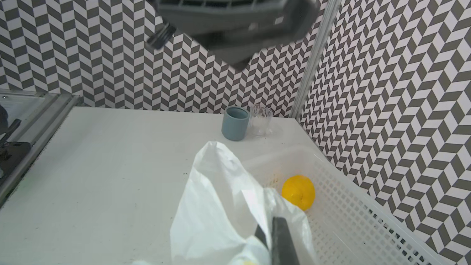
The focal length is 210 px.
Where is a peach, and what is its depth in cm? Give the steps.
Position in the image: (298, 192)
Endpoints: (285, 181), (314, 199)
Size in pixels = √((314 - 285)² + (199 - 181)²) = 34 px
Actual size ≈ 7.2 cm
Depth = focal length · actual size / size in pixels = 210 · 7.2 / 34 = 44.5 cm
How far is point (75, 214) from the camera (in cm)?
34.5
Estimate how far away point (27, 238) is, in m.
0.30
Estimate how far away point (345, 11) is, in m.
0.66
